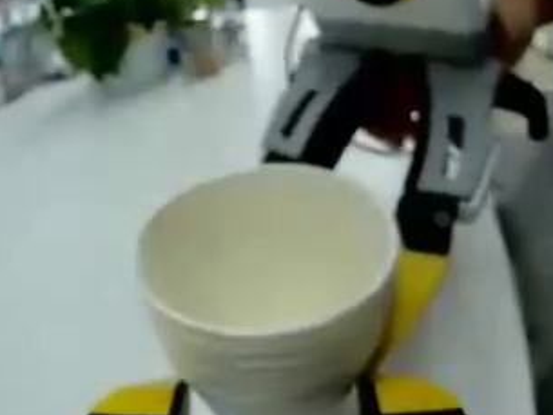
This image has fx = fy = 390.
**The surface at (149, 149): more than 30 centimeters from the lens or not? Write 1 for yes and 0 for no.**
1

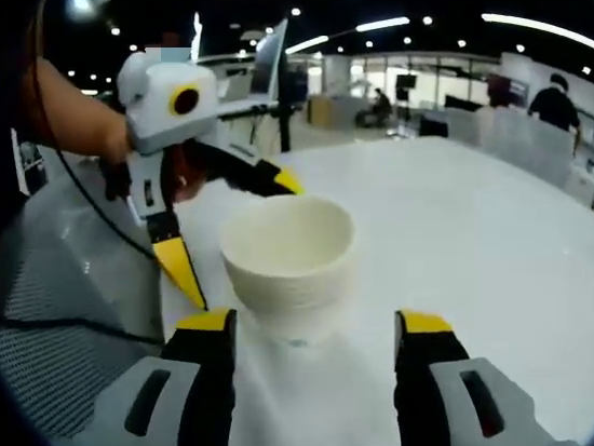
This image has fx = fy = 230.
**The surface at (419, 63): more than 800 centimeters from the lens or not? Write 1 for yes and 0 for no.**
0

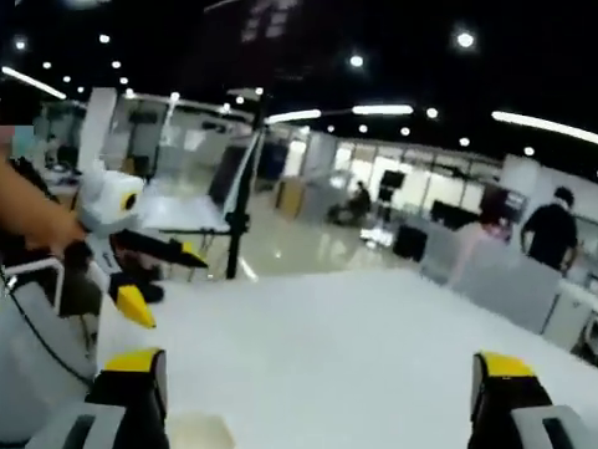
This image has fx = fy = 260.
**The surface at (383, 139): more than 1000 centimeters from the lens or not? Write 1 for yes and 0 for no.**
0

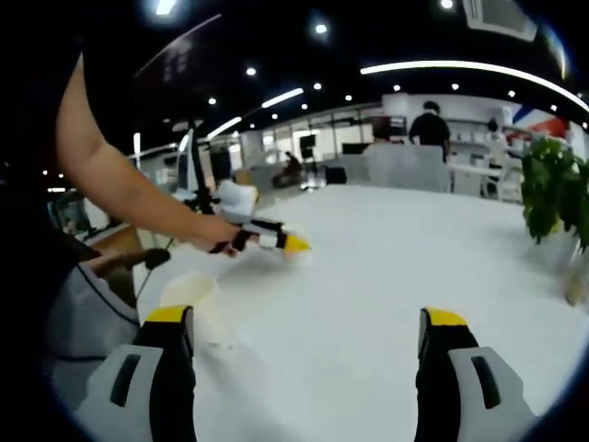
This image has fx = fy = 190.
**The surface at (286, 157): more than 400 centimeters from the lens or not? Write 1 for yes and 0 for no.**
1

